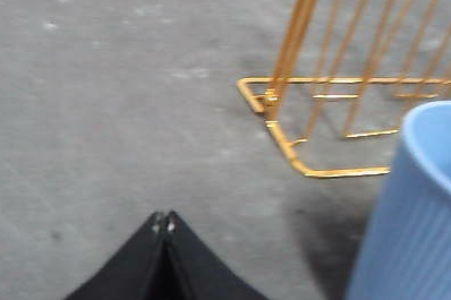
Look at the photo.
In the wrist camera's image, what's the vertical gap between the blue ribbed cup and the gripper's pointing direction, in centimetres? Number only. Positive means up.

-4.4

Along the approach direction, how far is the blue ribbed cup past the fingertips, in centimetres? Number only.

4.6

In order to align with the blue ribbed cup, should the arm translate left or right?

right

